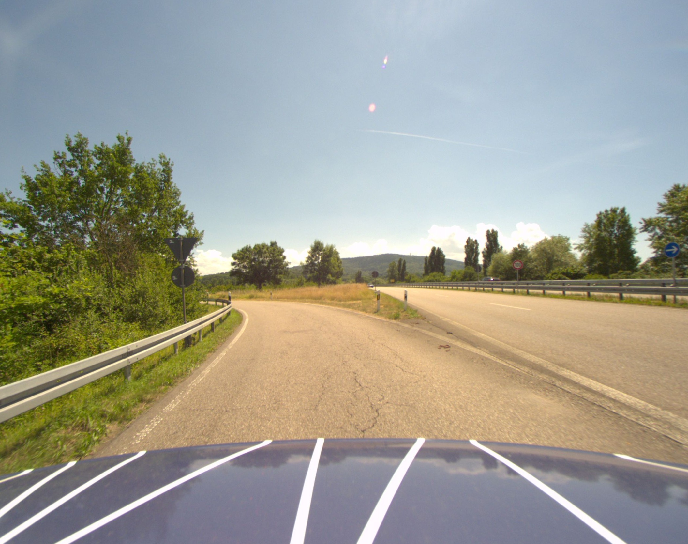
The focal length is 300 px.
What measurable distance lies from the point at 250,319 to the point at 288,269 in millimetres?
43960

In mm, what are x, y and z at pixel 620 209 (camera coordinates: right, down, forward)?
(39686, -8787, 47212)

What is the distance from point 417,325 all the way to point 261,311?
1219 centimetres

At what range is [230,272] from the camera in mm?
54323

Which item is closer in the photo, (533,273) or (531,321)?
(531,321)

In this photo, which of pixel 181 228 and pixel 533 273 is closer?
pixel 181 228

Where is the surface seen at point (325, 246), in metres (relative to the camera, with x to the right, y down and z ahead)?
(-3.27, -3.83, 45.98)

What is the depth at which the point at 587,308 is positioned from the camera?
13273 millimetres

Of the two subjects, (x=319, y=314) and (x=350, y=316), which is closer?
(x=350, y=316)

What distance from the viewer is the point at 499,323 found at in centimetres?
1010

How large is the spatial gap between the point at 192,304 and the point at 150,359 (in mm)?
9436

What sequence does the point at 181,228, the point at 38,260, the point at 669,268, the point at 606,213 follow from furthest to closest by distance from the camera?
the point at 606,213, the point at 669,268, the point at 181,228, the point at 38,260

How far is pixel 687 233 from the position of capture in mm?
34349

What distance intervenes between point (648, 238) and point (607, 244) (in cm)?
590

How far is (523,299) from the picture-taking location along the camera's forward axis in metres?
19.6

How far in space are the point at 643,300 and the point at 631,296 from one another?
0.91 m

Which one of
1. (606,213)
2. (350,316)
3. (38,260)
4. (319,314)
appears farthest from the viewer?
(606,213)

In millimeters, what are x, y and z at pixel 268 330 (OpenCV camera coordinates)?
(-2932, 2232, 10957)

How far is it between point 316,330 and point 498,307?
9.64 m

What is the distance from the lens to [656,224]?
125 feet

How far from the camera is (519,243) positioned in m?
67.4

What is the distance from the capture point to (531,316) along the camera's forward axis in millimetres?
11659

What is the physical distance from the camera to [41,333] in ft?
23.3
